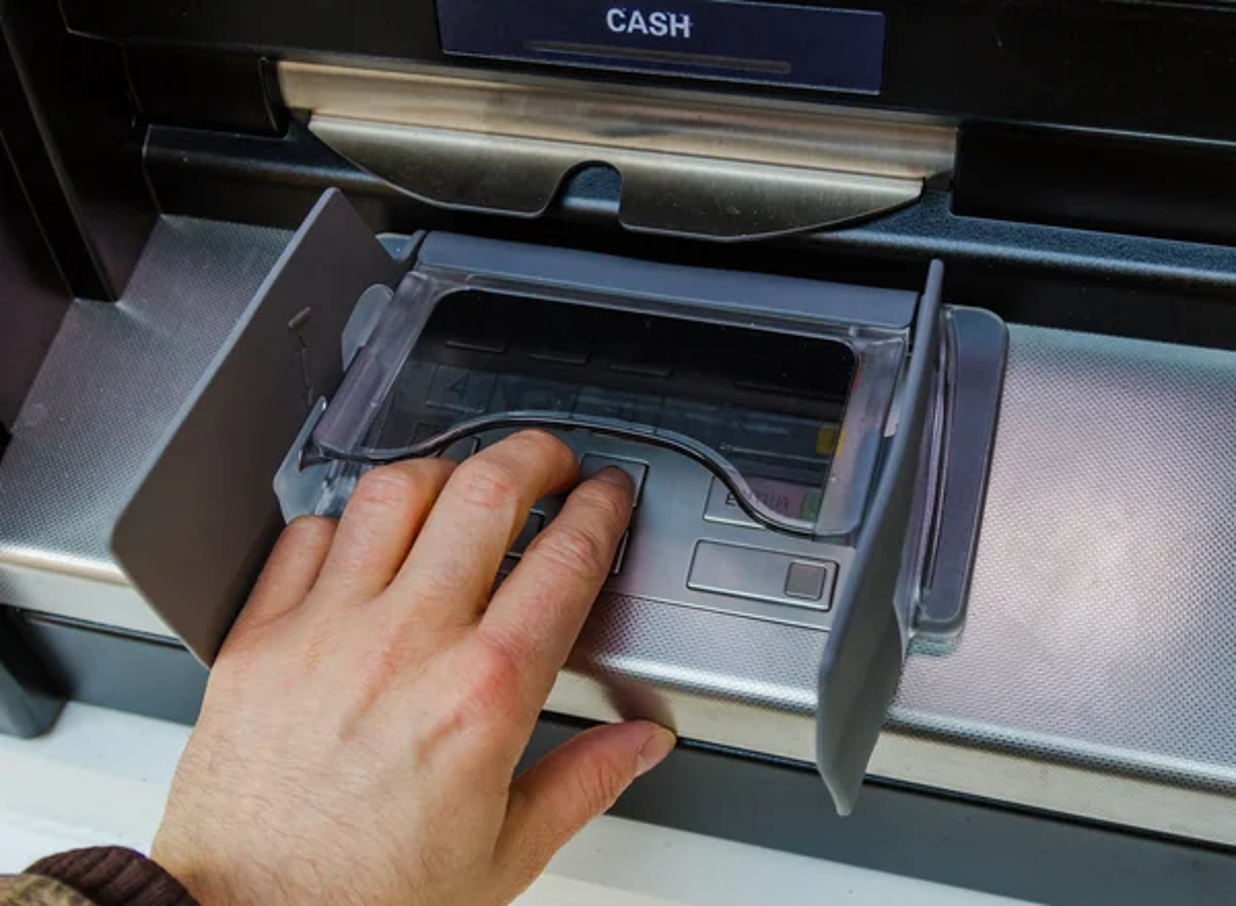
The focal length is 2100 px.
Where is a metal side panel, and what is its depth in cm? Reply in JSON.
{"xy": [244, 429], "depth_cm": 50.7}
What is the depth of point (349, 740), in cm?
48.2
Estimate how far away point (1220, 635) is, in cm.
49.5
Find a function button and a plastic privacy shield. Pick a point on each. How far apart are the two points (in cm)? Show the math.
Function button: at (759, 575), depth ≈ 50.4 cm
Plastic privacy shield: at (635, 371), depth ≈ 54.3 cm
Offset in the image plane ≈ 5.8 cm
Depth offset = 54.3 - 50.4 = 3.9 cm
Distance = √(offset in the image plane² + depth offset²) = √(5.8² + 3.9²) = 7.0 cm
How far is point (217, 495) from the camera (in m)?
0.500
